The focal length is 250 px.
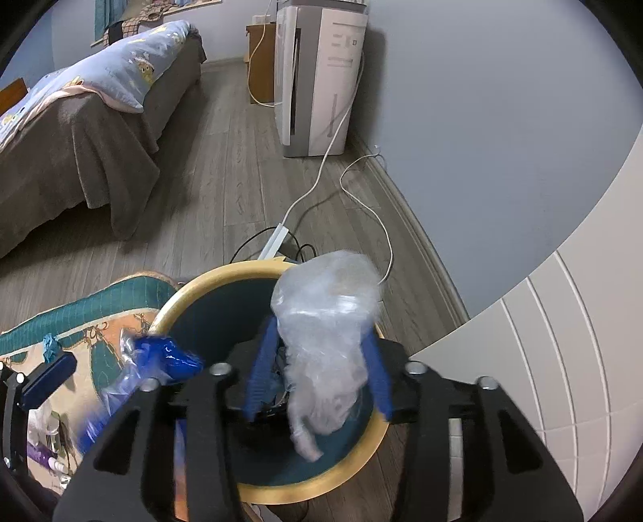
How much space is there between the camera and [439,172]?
1.626 feet

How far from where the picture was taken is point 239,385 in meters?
0.071

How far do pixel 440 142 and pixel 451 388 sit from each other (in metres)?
0.560

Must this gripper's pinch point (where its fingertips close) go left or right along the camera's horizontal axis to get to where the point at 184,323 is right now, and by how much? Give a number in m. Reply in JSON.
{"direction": "left", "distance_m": 0.154}

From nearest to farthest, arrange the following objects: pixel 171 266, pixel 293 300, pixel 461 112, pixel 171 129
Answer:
pixel 293 300 → pixel 461 112 → pixel 171 266 → pixel 171 129

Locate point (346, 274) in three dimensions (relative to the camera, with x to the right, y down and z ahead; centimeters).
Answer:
(1.4, 0.6, 12.4)

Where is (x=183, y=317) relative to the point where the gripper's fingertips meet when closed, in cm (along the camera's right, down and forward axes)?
(-15.2, 2.5, 11.5)

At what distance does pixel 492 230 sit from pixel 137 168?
3.071 feet

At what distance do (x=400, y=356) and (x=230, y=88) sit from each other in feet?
6.357

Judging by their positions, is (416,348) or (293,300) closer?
(293,300)

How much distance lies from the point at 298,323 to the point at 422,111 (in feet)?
1.995

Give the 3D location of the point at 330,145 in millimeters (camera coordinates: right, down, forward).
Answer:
(48, -437, 850)

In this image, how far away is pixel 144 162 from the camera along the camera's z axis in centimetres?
58.4

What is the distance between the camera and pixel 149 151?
26.28 inches

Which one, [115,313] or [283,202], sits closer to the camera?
[115,313]

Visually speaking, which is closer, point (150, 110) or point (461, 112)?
point (461, 112)

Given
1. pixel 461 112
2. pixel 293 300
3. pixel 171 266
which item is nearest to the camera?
pixel 293 300

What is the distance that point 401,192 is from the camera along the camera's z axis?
678 mm

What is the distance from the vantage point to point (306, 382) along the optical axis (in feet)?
0.345

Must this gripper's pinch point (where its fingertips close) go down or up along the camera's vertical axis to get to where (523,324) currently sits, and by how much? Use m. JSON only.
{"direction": "down", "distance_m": 0.027}

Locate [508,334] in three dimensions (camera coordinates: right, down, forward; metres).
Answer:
(0.210, 0.079, 0.203)

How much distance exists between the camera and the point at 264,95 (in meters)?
1.159

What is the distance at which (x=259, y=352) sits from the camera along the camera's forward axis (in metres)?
0.088

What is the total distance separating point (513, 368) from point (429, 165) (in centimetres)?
49.2

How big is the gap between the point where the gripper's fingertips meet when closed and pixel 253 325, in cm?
24.5

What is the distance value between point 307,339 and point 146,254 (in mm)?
668

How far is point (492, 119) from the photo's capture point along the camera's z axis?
0.993 ft
